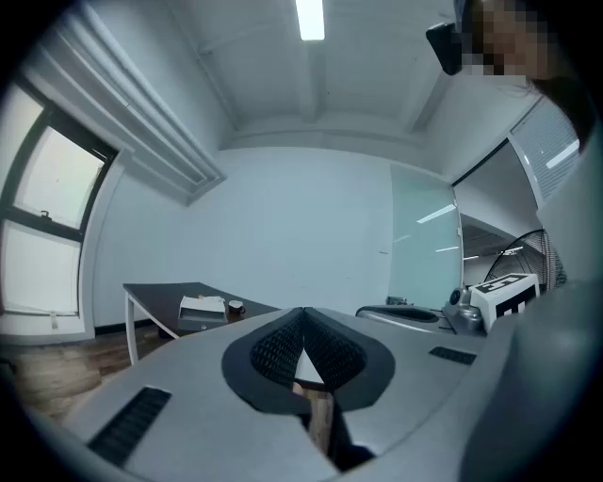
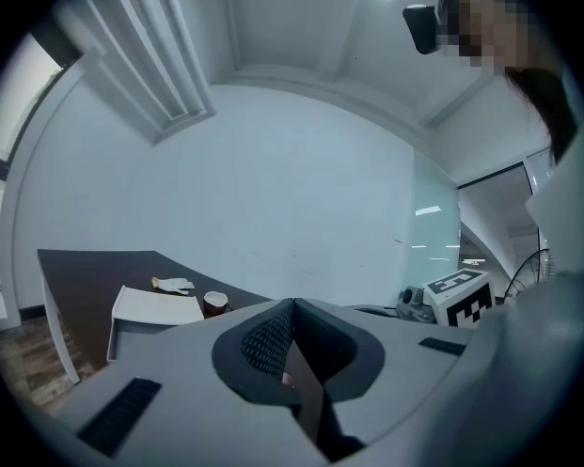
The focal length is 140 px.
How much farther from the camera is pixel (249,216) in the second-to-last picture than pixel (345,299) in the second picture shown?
0.52 m.
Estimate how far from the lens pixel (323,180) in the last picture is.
1.04 m.
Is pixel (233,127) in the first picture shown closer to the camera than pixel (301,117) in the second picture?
Nope.
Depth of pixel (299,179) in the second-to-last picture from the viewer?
1.55 m.
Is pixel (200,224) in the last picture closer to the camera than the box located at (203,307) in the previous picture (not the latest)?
Nope.
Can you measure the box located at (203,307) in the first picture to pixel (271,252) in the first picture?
0.80 m.
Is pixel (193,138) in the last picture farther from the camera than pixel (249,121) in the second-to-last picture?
Nope.
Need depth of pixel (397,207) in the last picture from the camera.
1.10 m.
